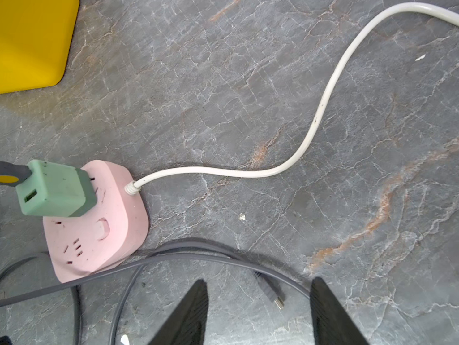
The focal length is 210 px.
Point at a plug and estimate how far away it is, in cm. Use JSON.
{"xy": [55, 192], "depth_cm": 17.0}
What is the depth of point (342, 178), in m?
0.176
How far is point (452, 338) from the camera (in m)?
0.140
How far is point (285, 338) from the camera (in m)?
0.167
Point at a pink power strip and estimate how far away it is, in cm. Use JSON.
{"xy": [90, 242], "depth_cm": 19.6}
